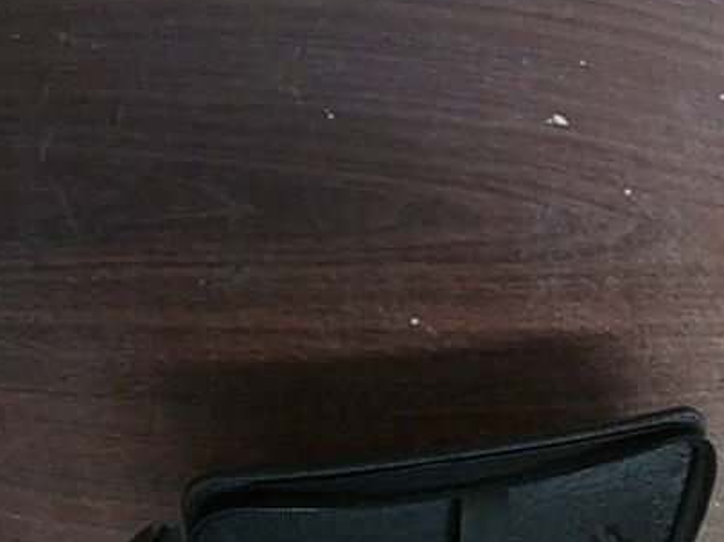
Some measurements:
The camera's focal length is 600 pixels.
The spot at x=8, y=496 — depth, in centimetres? Use a full sentence. Answer: In this image, the depth of the spot at x=8, y=496 is roughly 22.8 cm.
From this vantage point, how far off is the spot at x=227, y=408, in centimetres? Use a full sentence. Answer: As far as I can tell, the spot at x=227, y=408 is 25.4 cm from the camera.
How far away does the spot at x=710, y=99 sit from the point where this was shot, in centimetres? Use a full sentence. Answer: Seen from the camera, the spot at x=710, y=99 lies at a depth of 34.1 cm.
Distance of the spot at x=672, y=313 from the lens, in centimetres? Use a full sentence. Answer: The distance between the lens and the spot at x=672, y=313 is 29.6 cm.
If you stretched a string from the spot at x=216, y=221 straight to the spot at x=8, y=496, how long would it be, in centimetres? Use a full sentence. Answer: In the real scene, the spot at x=216, y=221 and the spot at x=8, y=496 are separated by 16.1 cm, point to point.
Work out how far the spot at x=399, y=236 is from the camera's viewpoint. Report lengths in centimetres. Use a full sentence. Answer: The spot at x=399, y=236 is at a depth of 28.4 cm.
What's the z-distance of the spot at x=216, y=221 from the camera, in centimetres? Use a full sentence. Answer: The spot at x=216, y=221 lies at roughly 27.4 cm from the camera.
